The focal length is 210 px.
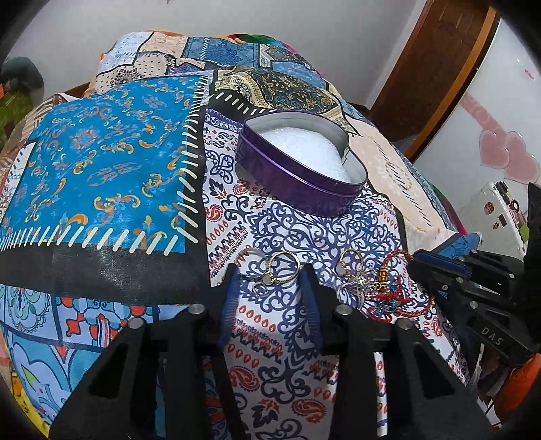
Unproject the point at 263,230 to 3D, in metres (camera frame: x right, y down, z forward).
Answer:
(-0.005, 0.009, 0.145)

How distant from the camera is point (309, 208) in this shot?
0.472 ft

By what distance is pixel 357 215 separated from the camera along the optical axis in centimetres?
15.3

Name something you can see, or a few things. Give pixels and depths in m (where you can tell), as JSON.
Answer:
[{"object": "purple heart-shaped tin", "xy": [304, 176], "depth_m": 0.128}, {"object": "wooden door", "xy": [436, 58]}, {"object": "red thread bracelet", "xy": [392, 297]}]

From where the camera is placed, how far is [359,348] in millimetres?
52

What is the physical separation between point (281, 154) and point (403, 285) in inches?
5.14

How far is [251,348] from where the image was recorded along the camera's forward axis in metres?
0.094

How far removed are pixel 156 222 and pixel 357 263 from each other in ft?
0.431

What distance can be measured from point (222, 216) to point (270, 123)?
3.40 inches

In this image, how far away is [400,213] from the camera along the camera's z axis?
156 millimetres

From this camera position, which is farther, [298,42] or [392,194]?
[298,42]

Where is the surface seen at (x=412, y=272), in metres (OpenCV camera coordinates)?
(0.114, 0.044, 0.136)

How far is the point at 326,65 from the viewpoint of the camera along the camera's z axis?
137.6cm

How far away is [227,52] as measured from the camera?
0.521m

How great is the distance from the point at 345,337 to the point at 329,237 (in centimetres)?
8.3

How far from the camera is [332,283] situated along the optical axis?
0.394 feet

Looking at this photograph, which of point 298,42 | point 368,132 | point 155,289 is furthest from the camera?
point 298,42

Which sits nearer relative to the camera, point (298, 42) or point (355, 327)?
point (355, 327)
